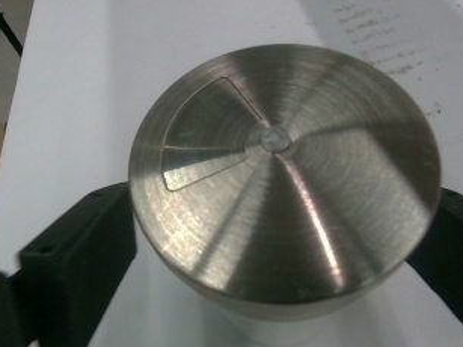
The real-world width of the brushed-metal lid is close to 69 millimetres.
